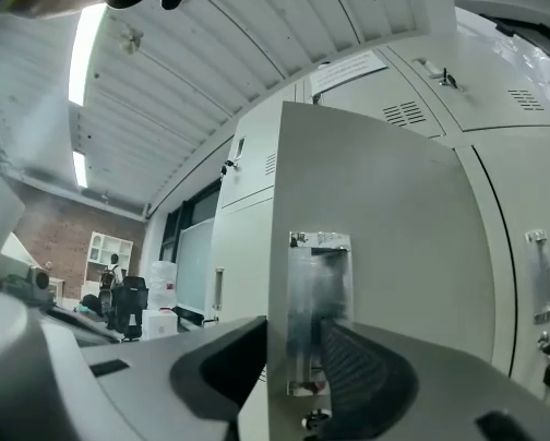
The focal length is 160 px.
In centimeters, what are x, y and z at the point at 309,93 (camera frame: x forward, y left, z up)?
(42.2, -9.1, 37.8)

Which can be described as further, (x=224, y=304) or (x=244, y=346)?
(x=224, y=304)

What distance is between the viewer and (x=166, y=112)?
166.2cm

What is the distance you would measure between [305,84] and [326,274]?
1.978 feet

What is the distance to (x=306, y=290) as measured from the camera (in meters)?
0.10

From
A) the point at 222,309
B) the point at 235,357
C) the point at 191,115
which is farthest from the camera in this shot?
the point at 191,115

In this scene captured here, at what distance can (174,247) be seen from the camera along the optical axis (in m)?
2.81

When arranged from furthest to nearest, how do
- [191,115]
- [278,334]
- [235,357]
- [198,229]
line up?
[198,229] → [191,115] → [278,334] → [235,357]

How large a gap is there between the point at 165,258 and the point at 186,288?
1.38 meters

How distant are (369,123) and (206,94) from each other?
2.04 meters

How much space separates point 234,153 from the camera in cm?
57.6

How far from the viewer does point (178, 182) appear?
2617 mm

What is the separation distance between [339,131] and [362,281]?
133 millimetres

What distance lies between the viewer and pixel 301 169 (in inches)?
5.00

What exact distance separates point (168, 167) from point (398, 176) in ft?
10.90

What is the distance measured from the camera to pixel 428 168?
0.13 m

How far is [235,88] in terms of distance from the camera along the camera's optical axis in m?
1.48

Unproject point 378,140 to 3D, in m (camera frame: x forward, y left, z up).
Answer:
(0.138, -0.099, 0.082)

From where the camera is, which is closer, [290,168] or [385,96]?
[290,168]

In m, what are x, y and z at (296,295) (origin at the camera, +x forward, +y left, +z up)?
(0.100, -0.013, -0.049)

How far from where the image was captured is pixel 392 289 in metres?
0.10

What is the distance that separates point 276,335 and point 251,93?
2030 mm

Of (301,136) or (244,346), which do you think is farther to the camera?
(301,136)
